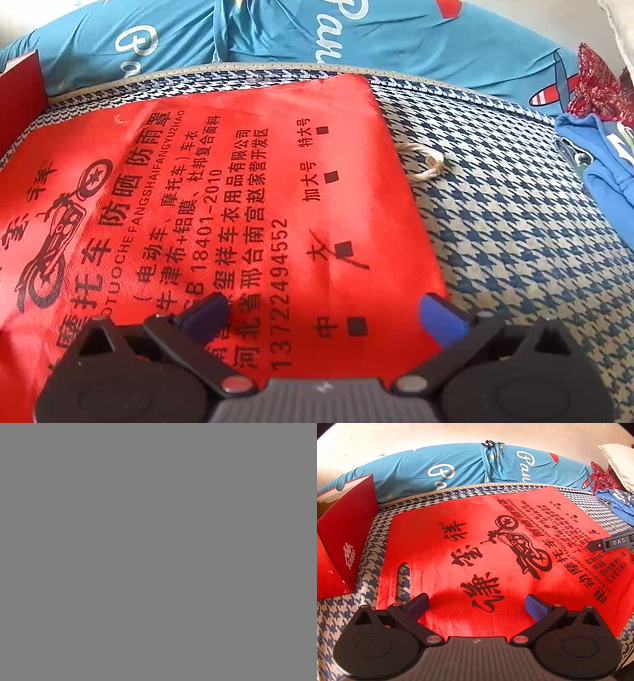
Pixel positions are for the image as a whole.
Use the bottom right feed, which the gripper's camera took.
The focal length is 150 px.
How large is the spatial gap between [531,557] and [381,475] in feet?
1.542

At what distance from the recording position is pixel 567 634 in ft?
0.182

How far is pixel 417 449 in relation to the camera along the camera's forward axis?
0.347 m

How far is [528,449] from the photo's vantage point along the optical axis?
0.438 metres

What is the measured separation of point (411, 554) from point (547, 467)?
0.601 metres

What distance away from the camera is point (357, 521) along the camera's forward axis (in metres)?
0.202

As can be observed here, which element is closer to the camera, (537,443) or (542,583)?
(542,583)

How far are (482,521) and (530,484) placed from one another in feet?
1.100

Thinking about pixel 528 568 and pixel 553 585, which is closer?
pixel 553 585

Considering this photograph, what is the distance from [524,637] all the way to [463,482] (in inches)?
18.30

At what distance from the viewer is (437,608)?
144 mm

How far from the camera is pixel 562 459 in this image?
0.477 metres

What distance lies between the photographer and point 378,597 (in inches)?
5.66

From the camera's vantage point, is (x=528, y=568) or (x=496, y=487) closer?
(x=528, y=568)

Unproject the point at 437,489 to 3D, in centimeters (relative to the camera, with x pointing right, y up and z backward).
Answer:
(-12.3, 22.0, -40.8)

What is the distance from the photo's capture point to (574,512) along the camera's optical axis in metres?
0.316

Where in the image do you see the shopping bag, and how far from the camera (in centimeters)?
[475, 549], 21.6 centimeters

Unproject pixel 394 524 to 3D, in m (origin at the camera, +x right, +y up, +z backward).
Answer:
(-0.167, 0.074, -0.262)
